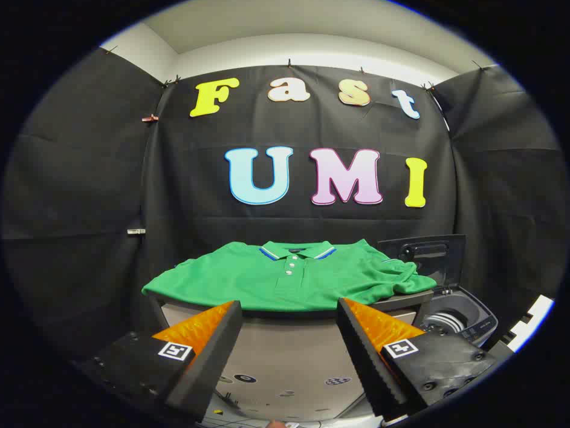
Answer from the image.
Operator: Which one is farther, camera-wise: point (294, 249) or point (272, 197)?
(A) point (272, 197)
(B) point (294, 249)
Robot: A
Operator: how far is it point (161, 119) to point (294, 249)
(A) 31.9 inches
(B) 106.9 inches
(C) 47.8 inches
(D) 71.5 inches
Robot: C
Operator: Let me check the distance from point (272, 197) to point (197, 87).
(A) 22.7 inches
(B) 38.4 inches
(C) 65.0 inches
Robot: B
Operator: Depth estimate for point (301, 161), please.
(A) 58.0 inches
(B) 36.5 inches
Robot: B
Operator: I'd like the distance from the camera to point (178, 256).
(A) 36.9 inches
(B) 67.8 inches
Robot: A
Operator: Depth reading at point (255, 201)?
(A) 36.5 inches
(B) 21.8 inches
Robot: A
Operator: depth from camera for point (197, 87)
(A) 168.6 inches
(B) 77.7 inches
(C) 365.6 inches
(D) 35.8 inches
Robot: D
